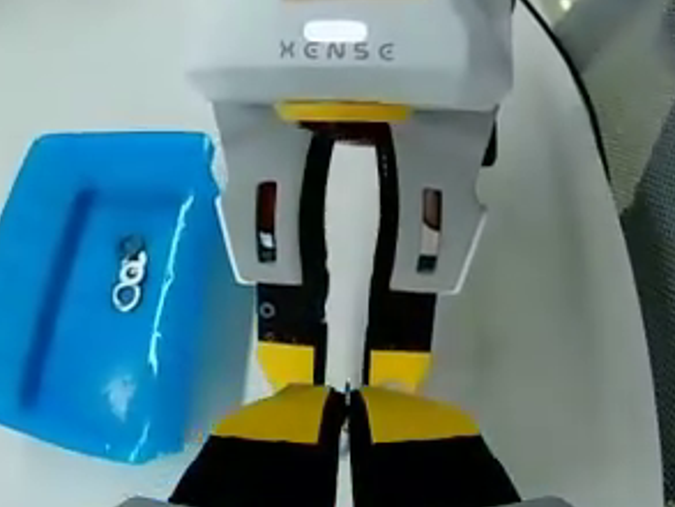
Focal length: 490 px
<question>Of the point at (413, 190) and the point at (187, 452), which is a longer way from the camera?
a) the point at (413, 190) b) the point at (187, 452)</question>
<answer>b</answer>
<question>How far does the point at (413, 190) sit from the point at (339, 291)?
a) 4.6 centimeters b) 11.8 centimeters c) 7.4 centimeters</question>
<answer>b</answer>
<question>How much extra depth does the point at (35, 289) have over the point at (402, 252)?
a) 6.7 centimeters b) 9.7 centimeters</question>
<answer>b</answer>
<question>6.6 centimeters: is the point at (312, 261) farther than that from the camera?
a) No b) Yes</question>
<answer>b</answer>
<question>Could you tell me how far apart the point at (402, 252) and the point at (406, 1) really are?
a) 14.2 centimeters b) 9.2 centimeters c) 6.0 centimeters</question>
<answer>b</answer>
